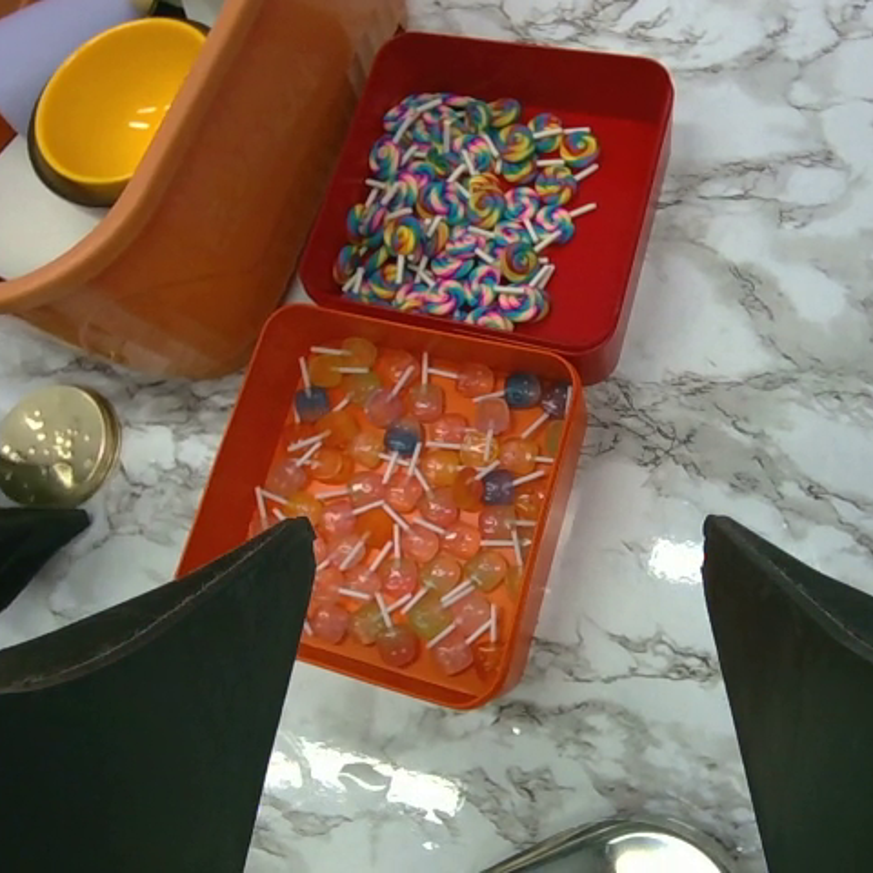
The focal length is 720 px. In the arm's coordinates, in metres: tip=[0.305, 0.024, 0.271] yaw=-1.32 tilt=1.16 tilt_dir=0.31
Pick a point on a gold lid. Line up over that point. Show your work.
Gold lid: at (59, 444)
Going straight down, the gripper lands at: (590, 605)
Error right in the picture ≈ -0.342 m
Error up in the picture ≈ 0.106 m
Picture right, in the arm's axes = (cos(yaw), sin(yaw)) = (cos(-1.32), sin(-1.32)) = (0.248, -0.969)
Picture up, in the arm's axes = (-sin(yaw), cos(yaw)) = (0.969, 0.248)
Move = error right · picture right + error up · picture up = -0.342 · (0.248, -0.969) + 0.106 · (0.969, 0.248) = (0.018, 0.358) m
Target = tip + move = (0.305, 0.024) + (0.018, 0.358) = (0.323, 0.382) m
Length of the move = √(0.018² + 0.358²) = 0.358 m
Lined up already (within 0.02 m)? 0.358 ≥ 0.02, so no
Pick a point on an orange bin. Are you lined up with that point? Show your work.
Orange bin: at (297, 328)
Going straight down, the gripper lands at: (590, 605)
Error right in the picture ≈ -0.164 m
Error up in the picture ≈ 0.160 m
Picture right, in the arm's axes = (cos(yaw), sin(yaw)) = (cos(-1.32), sin(-1.32)) = (0.248, -0.969)
Picture up, in the arm's axes = (-sin(yaw), cos(yaw)) = (0.969, 0.248)
Move = error right · picture right + error up · picture up = -0.164 · (0.248, -0.969) + 0.160 · (0.969, 0.248) = (0.114, 0.199) m
Target = tip + move = (0.305, 0.024) + (0.114, 0.199) = (0.419, 0.223) m
Length of the move = √(0.114² + 0.199²) = 0.229 m
Lined up (within 0.02 m)? 0.229 ≥ 0.02, so no
